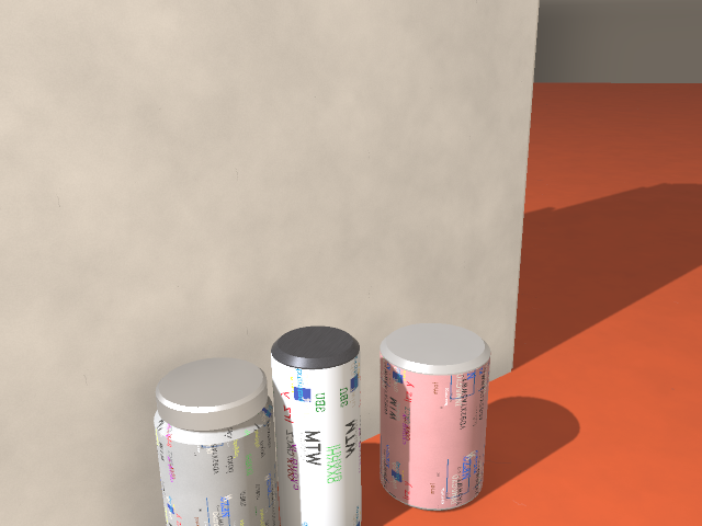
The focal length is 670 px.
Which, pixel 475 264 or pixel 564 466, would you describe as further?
pixel 475 264

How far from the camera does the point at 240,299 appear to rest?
0.427m

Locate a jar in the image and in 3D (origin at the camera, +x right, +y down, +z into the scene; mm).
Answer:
(216, 445), at (-72, 98, 358)

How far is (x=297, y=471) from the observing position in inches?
15.70

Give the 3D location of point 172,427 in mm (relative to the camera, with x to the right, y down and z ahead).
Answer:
(-97, 90, 365)

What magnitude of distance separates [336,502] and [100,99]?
26.7 cm

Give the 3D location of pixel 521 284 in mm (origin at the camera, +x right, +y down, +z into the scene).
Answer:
(221, 28, 866)

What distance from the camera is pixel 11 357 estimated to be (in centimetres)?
34.7

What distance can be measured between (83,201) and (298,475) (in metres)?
0.199

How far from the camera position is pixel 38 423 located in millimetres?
364

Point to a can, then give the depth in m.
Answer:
(317, 426), 0.386 m

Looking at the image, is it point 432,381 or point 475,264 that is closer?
point 432,381

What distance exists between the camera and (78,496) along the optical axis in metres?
0.390

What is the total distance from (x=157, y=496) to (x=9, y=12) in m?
0.291

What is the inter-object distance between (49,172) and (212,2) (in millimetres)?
127

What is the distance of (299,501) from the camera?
405 millimetres

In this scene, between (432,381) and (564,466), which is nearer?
(432,381)

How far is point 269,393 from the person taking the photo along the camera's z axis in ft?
1.511

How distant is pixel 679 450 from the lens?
0.515 meters
